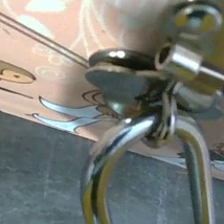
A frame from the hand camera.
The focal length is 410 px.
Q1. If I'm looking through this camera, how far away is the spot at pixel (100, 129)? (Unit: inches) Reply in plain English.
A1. The estimated depth of the spot at pixel (100, 129) from the camera is 4.1 inches.

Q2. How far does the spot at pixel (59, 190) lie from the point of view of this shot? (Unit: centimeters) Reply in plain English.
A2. From where the picture was taken, the spot at pixel (59, 190) is about 11.1 centimeters away.

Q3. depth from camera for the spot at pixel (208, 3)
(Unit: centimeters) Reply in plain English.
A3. The spot at pixel (208, 3) has a depth from the camera of 4.7 centimeters.

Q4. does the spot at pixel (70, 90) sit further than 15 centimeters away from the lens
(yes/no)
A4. No.

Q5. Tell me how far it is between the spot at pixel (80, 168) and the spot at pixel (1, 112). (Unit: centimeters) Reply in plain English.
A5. Straight-line distance, the spot at pixel (80, 168) to the spot at pixel (1, 112): 2.7 centimeters.

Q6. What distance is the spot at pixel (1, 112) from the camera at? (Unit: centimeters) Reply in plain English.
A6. The spot at pixel (1, 112) appears at a camera distance of 10.8 centimeters.

